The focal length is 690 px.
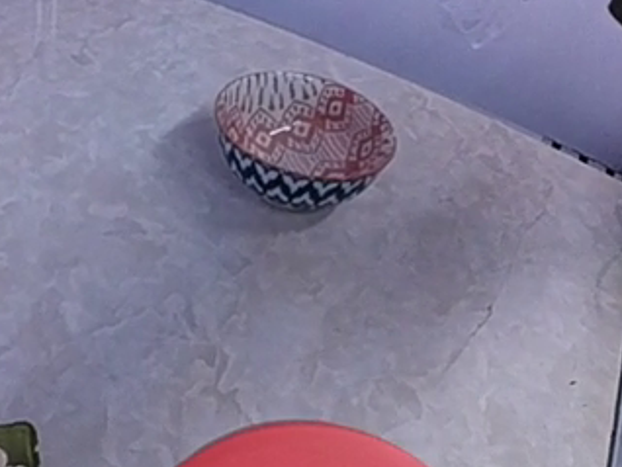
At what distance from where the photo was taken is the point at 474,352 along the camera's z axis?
393mm

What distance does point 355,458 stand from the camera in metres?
0.09

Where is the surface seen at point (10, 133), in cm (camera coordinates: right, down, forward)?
(-20.9, -7.1, 44.9)

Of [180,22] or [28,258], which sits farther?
[180,22]

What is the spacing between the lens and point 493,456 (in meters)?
0.34

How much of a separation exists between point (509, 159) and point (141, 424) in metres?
0.38

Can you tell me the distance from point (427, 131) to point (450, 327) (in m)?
0.21

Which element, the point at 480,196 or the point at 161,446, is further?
the point at 480,196

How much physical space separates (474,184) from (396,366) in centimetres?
20.2

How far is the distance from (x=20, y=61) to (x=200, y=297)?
0.29 meters

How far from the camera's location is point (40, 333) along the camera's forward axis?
0.34 metres

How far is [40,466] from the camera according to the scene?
0.26 m

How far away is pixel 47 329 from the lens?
33.9 centimetres

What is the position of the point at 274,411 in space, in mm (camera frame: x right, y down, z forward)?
(-18, 88, 336)

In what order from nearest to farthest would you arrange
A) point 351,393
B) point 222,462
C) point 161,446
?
point 222,462 < point 161,446 < point 351,393

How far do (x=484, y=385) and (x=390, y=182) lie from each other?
0.18 metres

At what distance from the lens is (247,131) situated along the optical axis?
1.531ft

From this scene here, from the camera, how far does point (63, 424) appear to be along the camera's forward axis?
301 mm

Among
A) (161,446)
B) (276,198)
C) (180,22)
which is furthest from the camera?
(180,22)

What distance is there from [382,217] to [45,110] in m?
0.26

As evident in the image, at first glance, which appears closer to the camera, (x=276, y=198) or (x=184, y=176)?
(x=276, y=198)

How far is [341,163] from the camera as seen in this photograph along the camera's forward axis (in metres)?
0.47

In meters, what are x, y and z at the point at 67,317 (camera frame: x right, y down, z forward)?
(-0.128, 0.044, 0.347)
